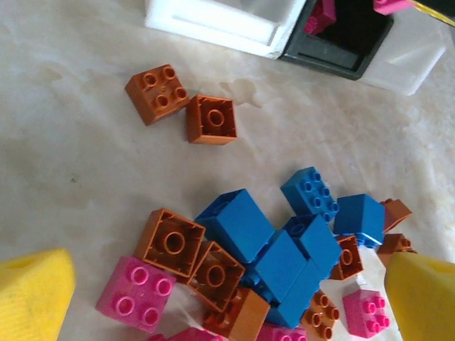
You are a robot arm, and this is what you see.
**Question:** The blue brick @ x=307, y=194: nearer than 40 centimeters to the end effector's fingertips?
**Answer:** Yes.

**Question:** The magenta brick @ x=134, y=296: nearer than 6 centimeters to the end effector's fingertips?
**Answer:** No.

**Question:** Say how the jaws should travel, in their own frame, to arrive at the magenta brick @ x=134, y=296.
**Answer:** Left: 5.1 centimeters, down: 7.2 centimeters and forward: 4.7 centimeters.

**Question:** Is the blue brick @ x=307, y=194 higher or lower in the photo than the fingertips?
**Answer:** Higher.

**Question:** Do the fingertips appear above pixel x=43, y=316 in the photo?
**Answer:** Yes.

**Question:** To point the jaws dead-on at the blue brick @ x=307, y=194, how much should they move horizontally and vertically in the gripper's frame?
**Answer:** Right: 6.6 centimeters and down: 7.7 centimeters.

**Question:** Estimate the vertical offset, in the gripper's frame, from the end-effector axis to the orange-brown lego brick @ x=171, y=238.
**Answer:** Down: 6.0 centimeters.

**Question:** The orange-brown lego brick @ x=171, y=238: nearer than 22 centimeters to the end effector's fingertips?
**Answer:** Yes.

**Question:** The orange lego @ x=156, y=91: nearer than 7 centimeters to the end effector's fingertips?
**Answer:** No.

